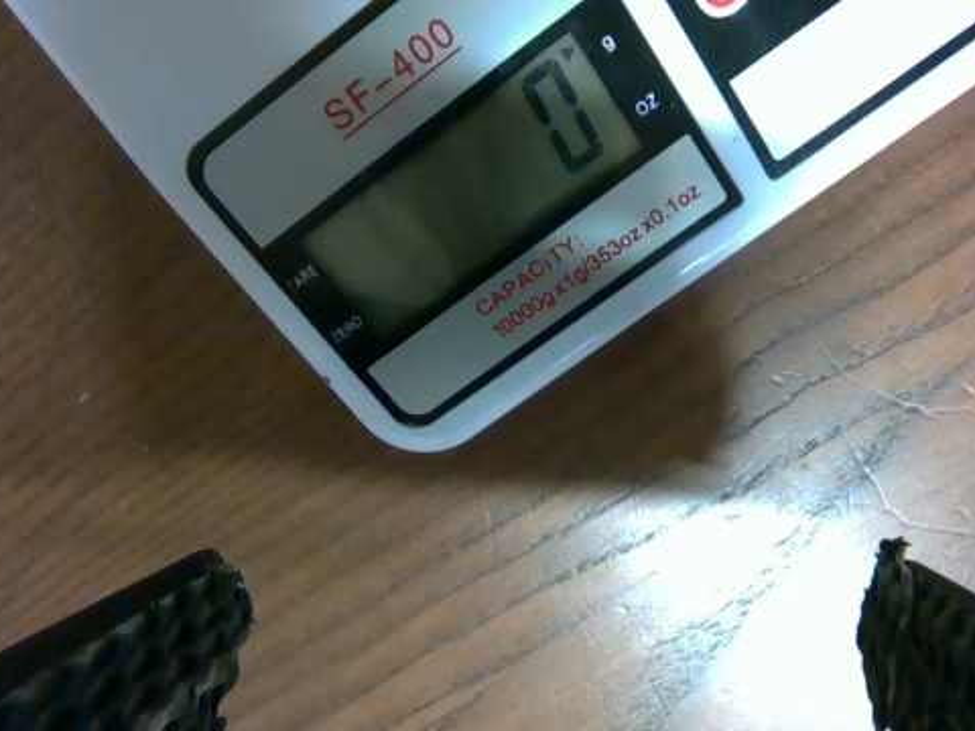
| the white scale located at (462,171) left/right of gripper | left |
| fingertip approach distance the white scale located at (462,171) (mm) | 34 |
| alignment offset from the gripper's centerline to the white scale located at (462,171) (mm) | left 14, up 54 |
